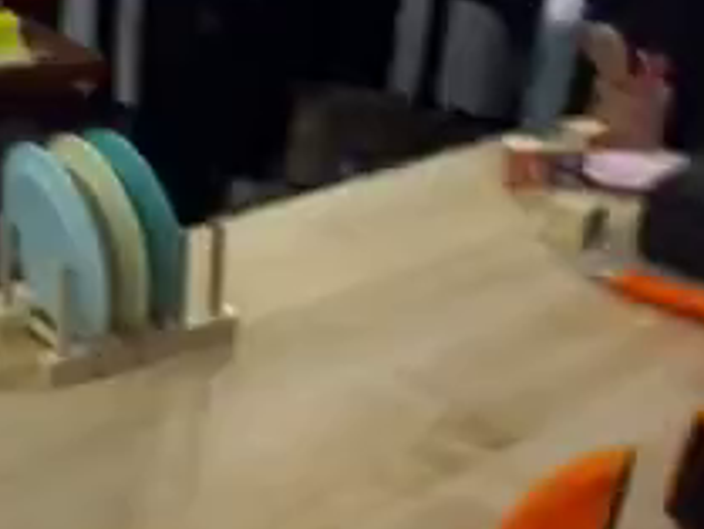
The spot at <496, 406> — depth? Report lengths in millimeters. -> Close to 687 mm.
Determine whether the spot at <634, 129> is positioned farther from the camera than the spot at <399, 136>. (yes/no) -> No
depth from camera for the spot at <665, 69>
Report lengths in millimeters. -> About 1065 mm from the camera.
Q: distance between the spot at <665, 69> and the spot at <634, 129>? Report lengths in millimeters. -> ~51 mm
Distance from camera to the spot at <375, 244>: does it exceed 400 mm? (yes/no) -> Yes
